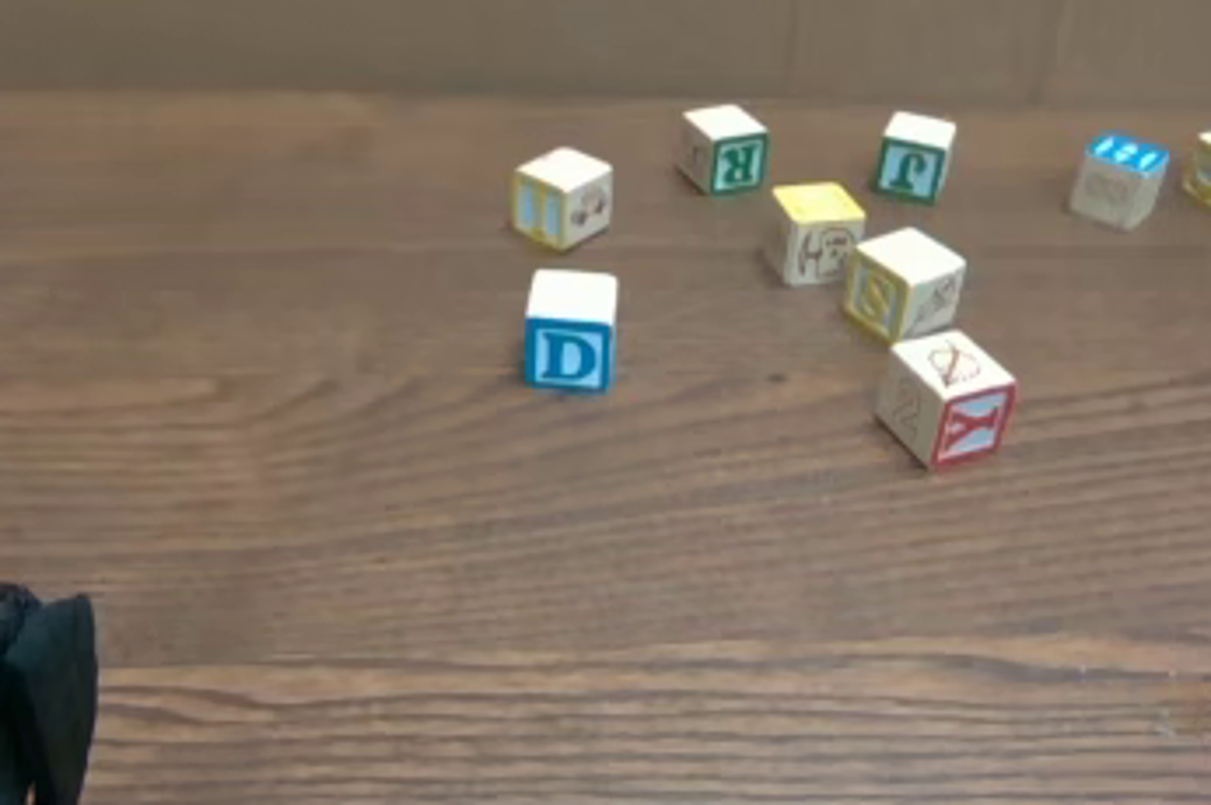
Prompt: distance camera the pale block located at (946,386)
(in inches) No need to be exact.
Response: Depth: 14 inches.

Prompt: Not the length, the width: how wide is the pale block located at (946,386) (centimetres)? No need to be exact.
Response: Roughly 5 centimetres.

